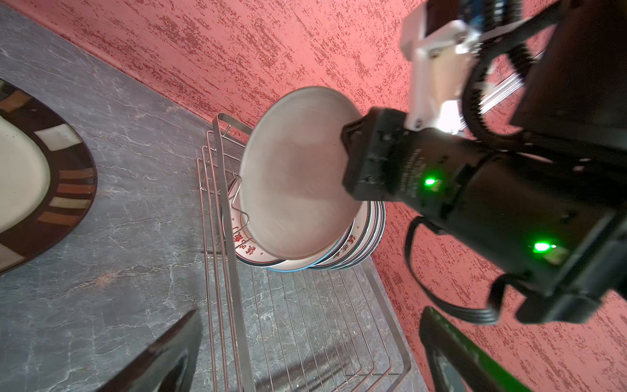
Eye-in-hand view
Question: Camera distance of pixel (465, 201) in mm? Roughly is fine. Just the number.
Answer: 118

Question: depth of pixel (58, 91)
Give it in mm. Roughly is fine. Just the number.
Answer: 291

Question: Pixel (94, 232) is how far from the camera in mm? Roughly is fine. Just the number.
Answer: 238

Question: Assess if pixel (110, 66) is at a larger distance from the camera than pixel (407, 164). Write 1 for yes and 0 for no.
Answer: 1

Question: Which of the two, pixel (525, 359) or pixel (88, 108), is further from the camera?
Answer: pixel (525, 359)

